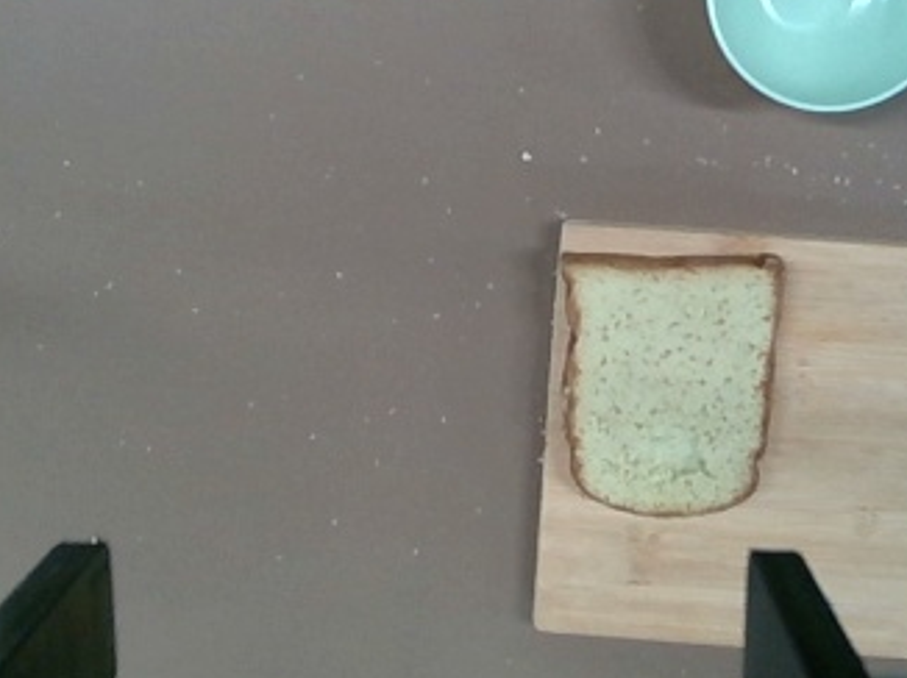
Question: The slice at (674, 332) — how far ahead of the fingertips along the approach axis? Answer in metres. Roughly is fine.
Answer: 0.39 m

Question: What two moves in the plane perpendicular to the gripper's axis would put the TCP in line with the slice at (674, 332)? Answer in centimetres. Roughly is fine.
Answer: Right by 10 cm / down by 6 cm

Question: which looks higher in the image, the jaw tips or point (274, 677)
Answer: The jaw tips

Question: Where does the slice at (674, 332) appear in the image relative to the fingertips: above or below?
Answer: Above

